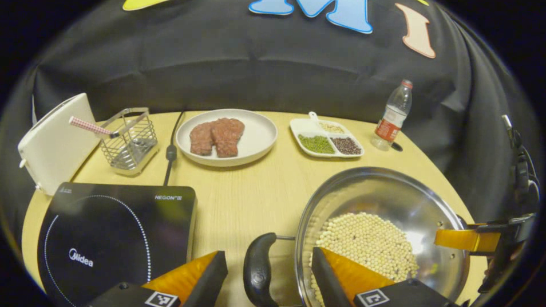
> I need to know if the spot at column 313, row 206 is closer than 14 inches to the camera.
Yes
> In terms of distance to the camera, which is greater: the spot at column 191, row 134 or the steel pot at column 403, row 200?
The spot at column 191, row 134
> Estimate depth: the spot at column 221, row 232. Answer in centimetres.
20.5 centimetres
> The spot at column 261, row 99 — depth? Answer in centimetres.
47.6 centimetres
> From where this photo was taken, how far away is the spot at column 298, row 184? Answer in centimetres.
29.2 centimetres
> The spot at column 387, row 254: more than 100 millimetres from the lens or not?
Yes
